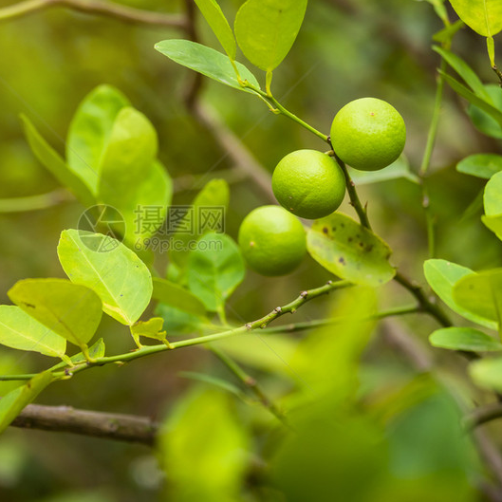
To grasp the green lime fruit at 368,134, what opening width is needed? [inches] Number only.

1.4

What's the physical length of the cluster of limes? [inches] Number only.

3.9

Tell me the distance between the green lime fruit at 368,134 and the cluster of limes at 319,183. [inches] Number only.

1.2

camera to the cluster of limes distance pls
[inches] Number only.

12.7

